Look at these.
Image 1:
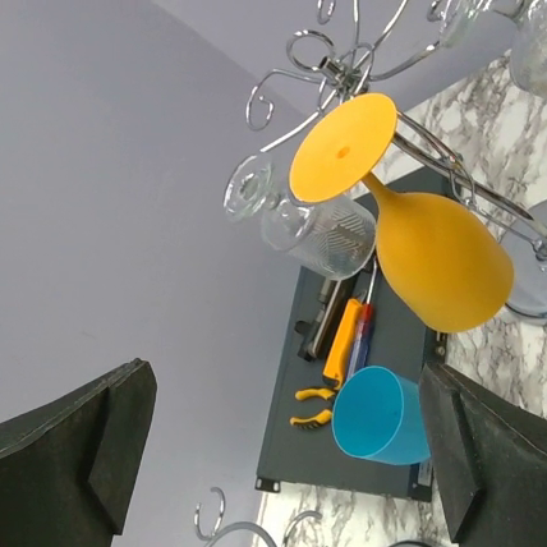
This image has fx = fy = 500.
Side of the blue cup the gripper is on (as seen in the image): left
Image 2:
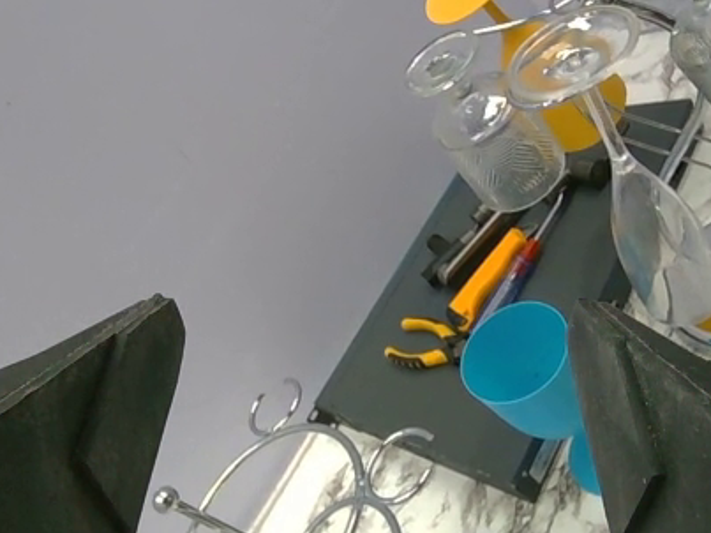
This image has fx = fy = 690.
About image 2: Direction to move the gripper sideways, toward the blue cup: right.
